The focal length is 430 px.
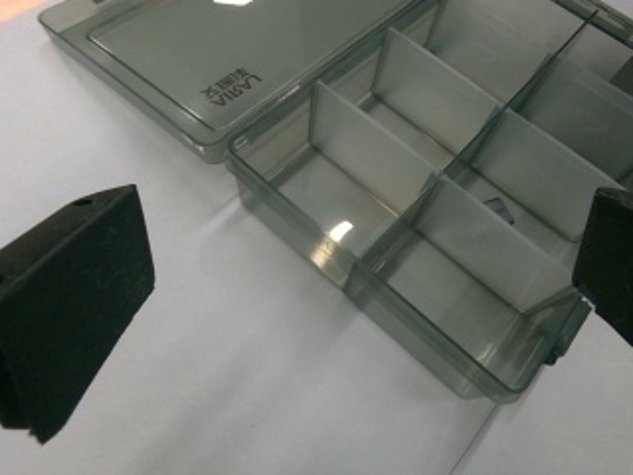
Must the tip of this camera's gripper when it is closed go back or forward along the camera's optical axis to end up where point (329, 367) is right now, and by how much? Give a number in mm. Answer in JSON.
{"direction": "forward", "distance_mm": 59}

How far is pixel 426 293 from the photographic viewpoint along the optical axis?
0.593 feet

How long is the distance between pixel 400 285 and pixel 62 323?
138 millimetres

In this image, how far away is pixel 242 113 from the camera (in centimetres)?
18.9

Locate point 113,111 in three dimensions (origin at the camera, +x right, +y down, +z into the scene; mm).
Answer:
(-98, -61, 211)

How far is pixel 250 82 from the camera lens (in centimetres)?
20.0

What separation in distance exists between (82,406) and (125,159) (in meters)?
0.106

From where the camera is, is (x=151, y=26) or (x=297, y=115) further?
(x=151, y=26)

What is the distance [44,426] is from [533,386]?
6.58 inches

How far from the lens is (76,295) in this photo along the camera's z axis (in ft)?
0.225

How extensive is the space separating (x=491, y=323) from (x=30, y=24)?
0.901 ft

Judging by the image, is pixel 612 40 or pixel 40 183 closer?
pixel 40 183

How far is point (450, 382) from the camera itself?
15.9cm

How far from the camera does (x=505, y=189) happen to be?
0.669 feet

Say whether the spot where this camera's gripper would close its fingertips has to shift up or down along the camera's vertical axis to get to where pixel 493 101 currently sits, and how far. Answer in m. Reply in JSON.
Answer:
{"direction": "up", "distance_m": 0.052}

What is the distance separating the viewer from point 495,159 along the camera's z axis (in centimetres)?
19.6

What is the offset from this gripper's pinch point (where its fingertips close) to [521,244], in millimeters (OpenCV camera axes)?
(64, 7, 43)

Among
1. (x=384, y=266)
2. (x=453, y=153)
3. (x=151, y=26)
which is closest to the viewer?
(x=384, y=266)

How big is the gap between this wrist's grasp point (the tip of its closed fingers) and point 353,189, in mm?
96

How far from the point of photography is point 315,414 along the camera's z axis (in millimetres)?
158

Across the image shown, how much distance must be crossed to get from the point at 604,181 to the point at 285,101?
129 millimetres

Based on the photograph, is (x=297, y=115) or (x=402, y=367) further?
(x=297, y=115)

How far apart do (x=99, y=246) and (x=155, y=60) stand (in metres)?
0.181

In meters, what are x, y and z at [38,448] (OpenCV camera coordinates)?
(-0.093, 0.071, 0.147)

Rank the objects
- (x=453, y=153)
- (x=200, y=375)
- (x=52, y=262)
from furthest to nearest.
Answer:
(x=453, y=153) → (x=200, y=375) → (x=52, y=262)

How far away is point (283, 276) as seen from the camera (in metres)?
0.181

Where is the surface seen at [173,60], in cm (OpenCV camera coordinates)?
(-7.4, -9.1, 22.4)
